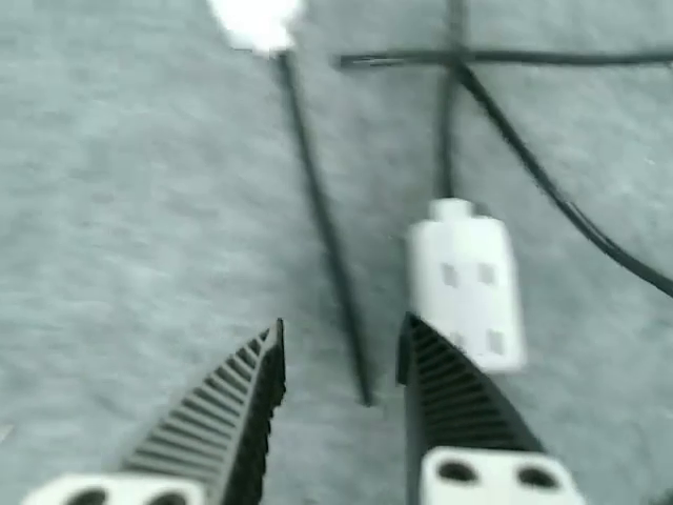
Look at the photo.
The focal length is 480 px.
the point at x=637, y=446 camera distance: 158 millimetres
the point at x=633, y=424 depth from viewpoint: 158 millimetres
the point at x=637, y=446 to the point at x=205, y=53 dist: 192 millimetres
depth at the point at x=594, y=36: 151 millimetres
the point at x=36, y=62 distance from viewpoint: 152 millimetres
